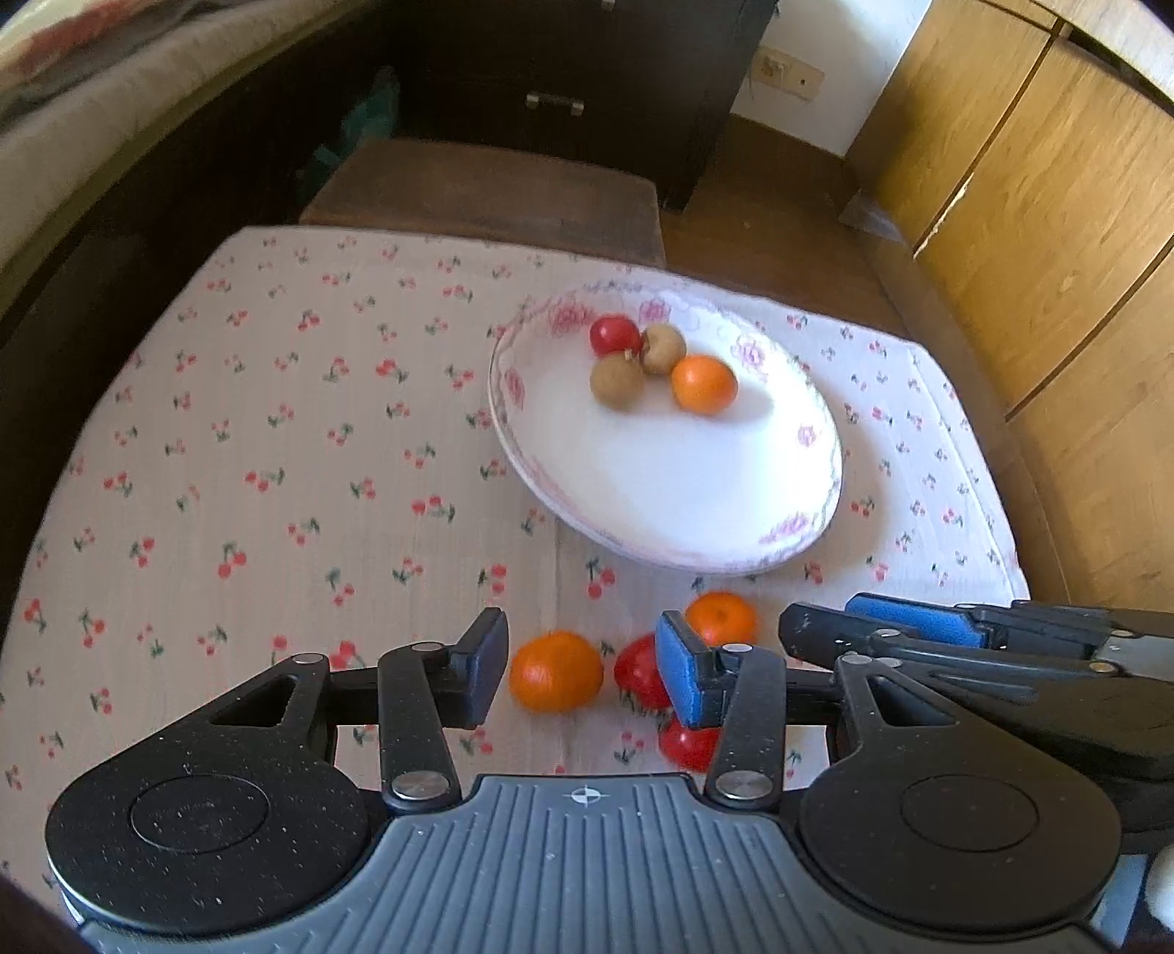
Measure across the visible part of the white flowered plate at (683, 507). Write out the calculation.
Physical size ≈ 18.4 cm
Opposite edges: (500, 338), (833, 517)
Size in pixels = √((833 - 500)² + (517 - 338)²) = 378 px
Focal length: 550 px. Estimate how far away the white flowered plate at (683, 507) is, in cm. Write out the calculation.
Distance = focal length × physical size / size in pixels = 550 × 18.4 / 378 = 26.8 cm
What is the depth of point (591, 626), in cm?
23.0
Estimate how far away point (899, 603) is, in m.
0.17
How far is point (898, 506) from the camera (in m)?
0.31
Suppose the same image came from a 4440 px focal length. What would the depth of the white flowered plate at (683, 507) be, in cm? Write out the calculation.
Distance = focal length × physical size / size in pixels = 4440 × 18.4 / 378 = 216.1 cm
